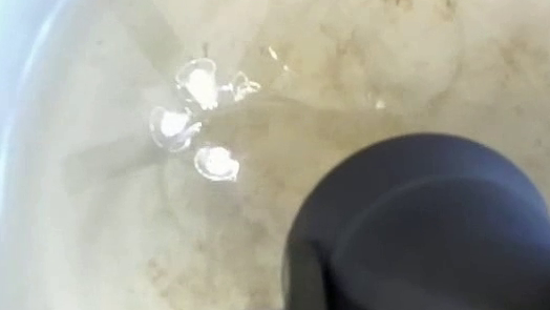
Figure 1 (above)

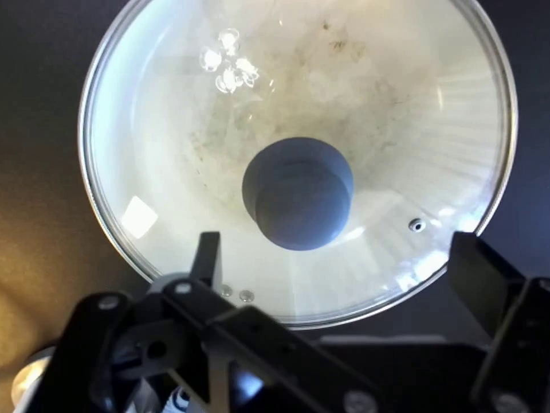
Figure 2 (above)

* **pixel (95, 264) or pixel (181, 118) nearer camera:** pixel (181, 118)
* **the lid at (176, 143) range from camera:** 32.8 cm
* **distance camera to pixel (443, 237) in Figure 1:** 16.0 cm
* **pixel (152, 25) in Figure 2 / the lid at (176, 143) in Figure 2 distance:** 9.3 cm
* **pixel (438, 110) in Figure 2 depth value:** 29.5 cm
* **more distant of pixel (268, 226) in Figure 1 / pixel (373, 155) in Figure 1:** pixel (268, 226) in Figure 1
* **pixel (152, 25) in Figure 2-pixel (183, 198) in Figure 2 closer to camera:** pixel (152, 25) in Figure 2
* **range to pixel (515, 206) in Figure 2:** 37.1 cm
